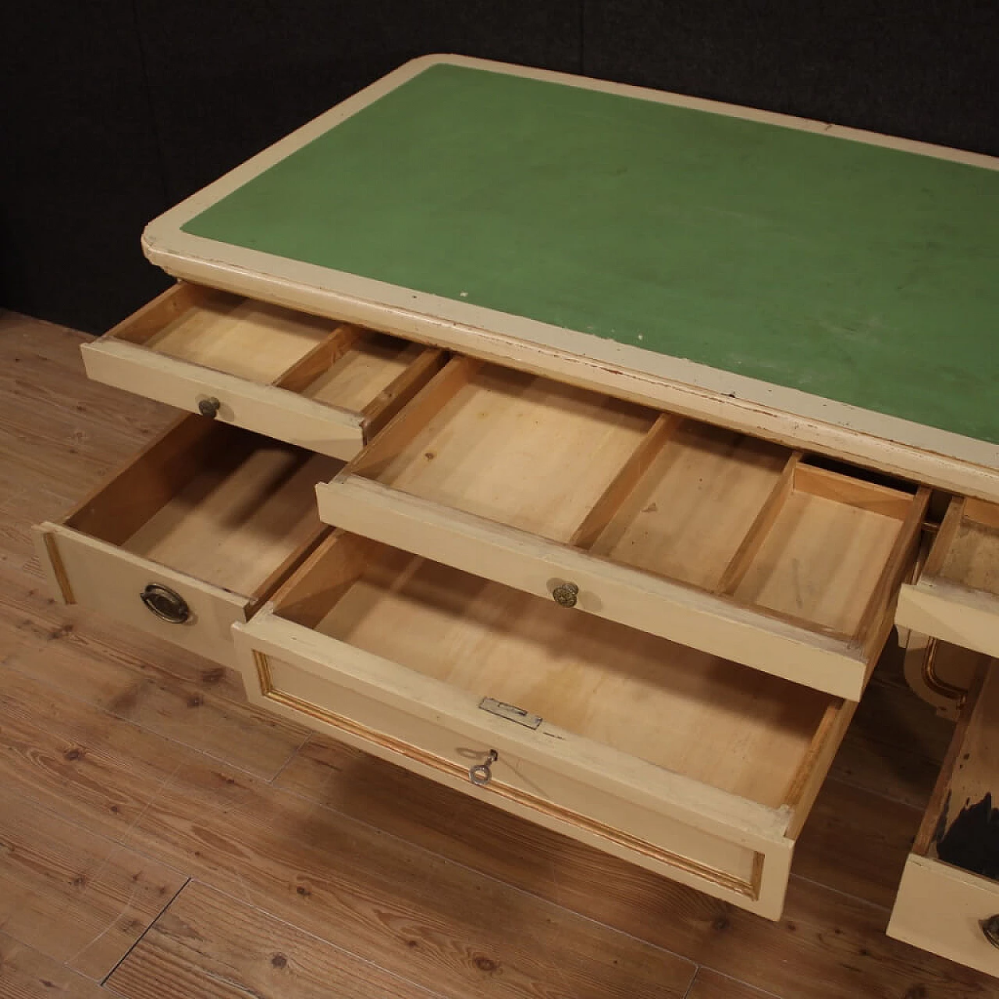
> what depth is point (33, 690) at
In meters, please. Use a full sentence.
Point (33, 690) lies at roughly 2.458 meters from the camera.
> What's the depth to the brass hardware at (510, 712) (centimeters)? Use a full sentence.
The brass hardware at (510, 712) appears at a camera distance of 176.9 centimeters.
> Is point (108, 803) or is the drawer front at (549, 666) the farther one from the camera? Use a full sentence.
Comparing the drawer front at (549, 666) and point (108, 803), the more distant object is point (108, 803).
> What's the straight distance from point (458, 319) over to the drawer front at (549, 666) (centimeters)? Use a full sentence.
In the real scene, point (458, 319) and the drawer front at (549, 666) are separated by 38.8 centimeters, point to point.
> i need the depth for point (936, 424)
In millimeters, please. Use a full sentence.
Measured from the camera, point (936, 424) is 1746 millimeters away.
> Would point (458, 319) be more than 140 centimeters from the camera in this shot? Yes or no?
yes
